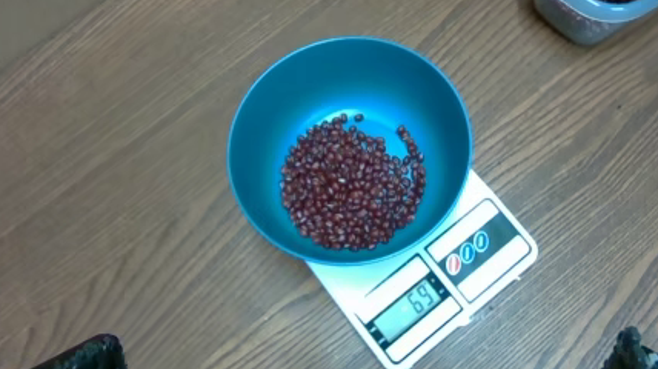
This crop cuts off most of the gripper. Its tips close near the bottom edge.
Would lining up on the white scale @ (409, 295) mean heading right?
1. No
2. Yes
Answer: 2
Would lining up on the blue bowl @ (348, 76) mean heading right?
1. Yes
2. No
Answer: 2
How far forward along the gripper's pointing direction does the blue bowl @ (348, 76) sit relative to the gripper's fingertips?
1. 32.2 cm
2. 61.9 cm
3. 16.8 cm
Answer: 1
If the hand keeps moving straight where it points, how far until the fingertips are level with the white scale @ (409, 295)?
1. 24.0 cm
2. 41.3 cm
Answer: 1
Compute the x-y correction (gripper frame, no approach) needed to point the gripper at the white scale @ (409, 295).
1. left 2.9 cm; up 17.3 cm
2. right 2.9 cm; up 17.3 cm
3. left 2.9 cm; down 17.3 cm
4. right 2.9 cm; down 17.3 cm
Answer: 4
